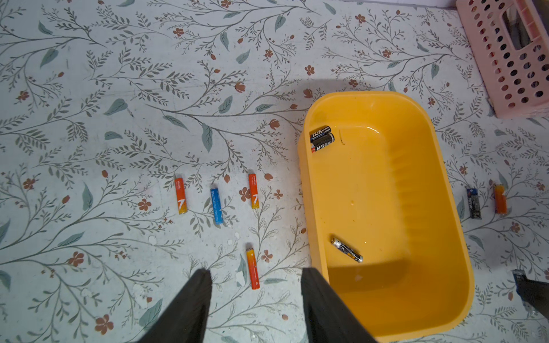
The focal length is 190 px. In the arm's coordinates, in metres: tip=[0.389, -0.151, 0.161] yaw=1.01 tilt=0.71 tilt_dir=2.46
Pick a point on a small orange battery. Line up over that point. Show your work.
Small orange battery: pixel (252, 266)
Where the gripper would land: (249, 242)
Gap right in the image: about 0.004 m
Gap up in the image: about -0.025 m
Image right, in the arm's axes = (cos(yaw), sin(yaw)) = (cos(1.01), sin(1.01)) = (0.532, 0.847)
Image up, in the arm's axes = (-sin(yaw), cos(yaw)) = (-0.847, 0.532)
Move = gap right * image right + gap up * image up = 0.004 * (0.532, 0.847) + (-0.025) * (-0.847, 0.532) = (0.023, -0.010) m
New position = tip + move = (0.389, -0.151) + (0.023, -0.010) = (0.412, -0.161) m
Length of the move = sqrt(0.023^2 + (-0.010)^2) = 0.025 m
Lined up already (within 0.02 m)? 0.025 >= 0.02, so no
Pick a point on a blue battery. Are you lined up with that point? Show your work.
Blue battery: pixel (218, 215)
Where the gripper would land: (249, 242)
Gap right in the image: about -0.039 m
Gap up in the image: about 0.031 m
Image right, in the arm's axes = (cos(yaw), sin(yaw)) = (cos(1.01), sin(1.01)) = (0.532, 0.847)
Image up, in the arm's axes = (-sin(yaw), cos(yaw)) = (-0.847, 0.532)
Move = gap right * image right + gap up * image up = -0.039 * (0.532, 0.847) + 0.031 * (-0.847, 0.532) = (-0.047, -0.017) m
New position = tip + move = (0.389, -0.151) + (-0.047, -0.017) = (0.342, -0.168) m
Length of the move = sqrt((-0.047)^2 + (-0.017)^2) = 0.050 m
Lined up (within 0.02 m)? 0.050 >= 0.02, so no
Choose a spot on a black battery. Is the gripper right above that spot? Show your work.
Black battery: pixel (324, 139)
Where the gripper would land: (249, 242)
Gap right in the image: about 0.104 m
Gap up in the image: about 0.126 m
Image right, in the arm's axes = (cos(yaw), sin(yaw)) = (cos(1.01), sin(1.01)) = (0.532, 0.847)
Image up, in the arm's axes = (-sin(yaw), cos(yaw)) = (-0.847, 0.532)
Move = gap right * image right + gap up * image up = 0.104 * (0.532, 0.847) + 0.126 * (-0.847, 0.532) = (-0.051, 0.155) m
New position = tip + move = (0.389, -0.151) + (-0.051, 0.155) = (0.338, 0.004) m
Length of the move = sqrt((-0.051)^2 + 0.155^2) = 0.163 m
Lined up (within 0.02 m)? 0.163 >= 0.02, so no
